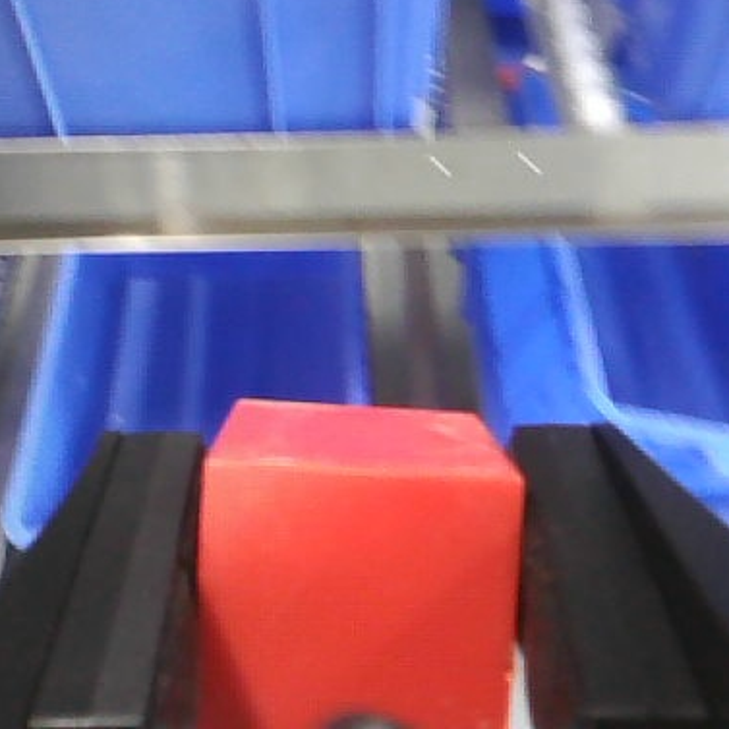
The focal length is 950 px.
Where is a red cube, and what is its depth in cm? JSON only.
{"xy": [358, 554], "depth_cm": 10.2}
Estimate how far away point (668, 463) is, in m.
0.78
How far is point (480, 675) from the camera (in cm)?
10.7
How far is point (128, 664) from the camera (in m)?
0.08
